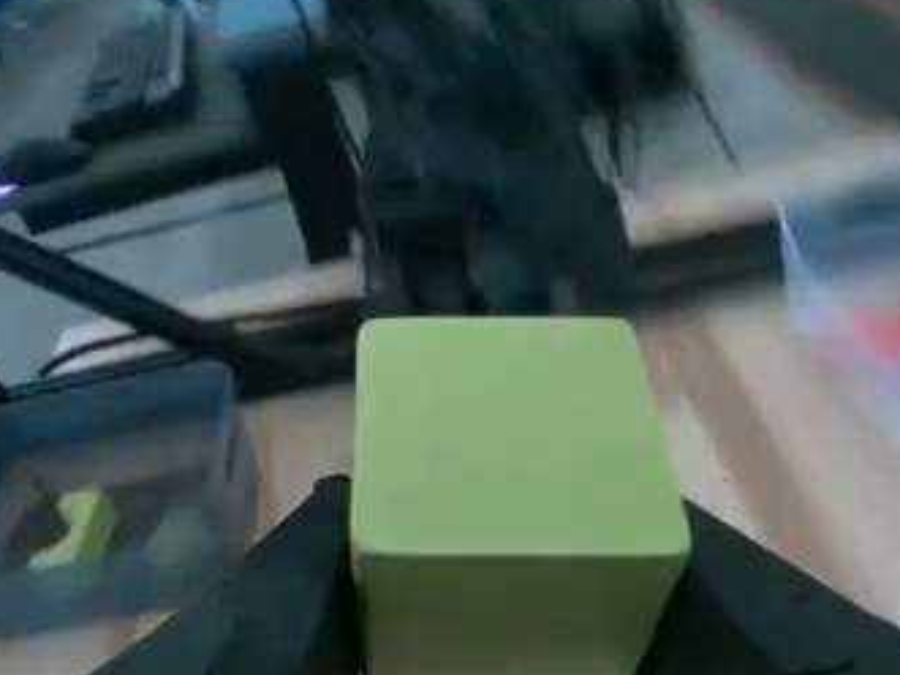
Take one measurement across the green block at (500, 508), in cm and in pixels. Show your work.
Physical size ≈ 3.0 cm
Edges: (352, 508), (681, 508)
Size in pixels = 681 - 352 = 329 px
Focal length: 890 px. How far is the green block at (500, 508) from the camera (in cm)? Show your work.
Distance = focal length × physical size / size in pixels = 890 × 3.0 / 329 = 8.1 cm
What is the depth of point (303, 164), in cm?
97.5
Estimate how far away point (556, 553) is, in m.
0.079
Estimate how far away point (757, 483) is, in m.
0.495
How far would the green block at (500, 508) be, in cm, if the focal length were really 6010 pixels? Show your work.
Distance = focal length × physical size / size in pixels = 6010 × 3.0 / 329 = 54.8 cm
